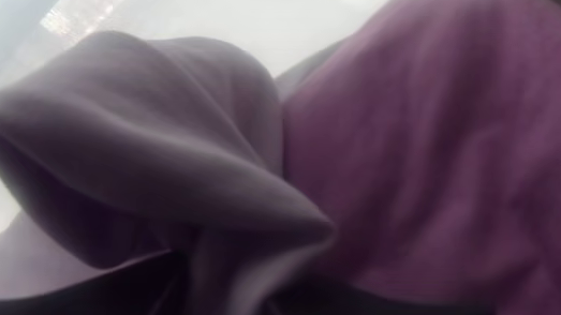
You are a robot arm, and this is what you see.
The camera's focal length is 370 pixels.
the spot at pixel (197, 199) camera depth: 76 millimetres
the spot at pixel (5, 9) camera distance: 239 millimetres
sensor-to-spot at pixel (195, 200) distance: 76 millimetres
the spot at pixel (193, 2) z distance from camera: 320 millimetres
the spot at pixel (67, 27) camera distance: 280 millimetres
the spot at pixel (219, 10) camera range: 335 millimetres
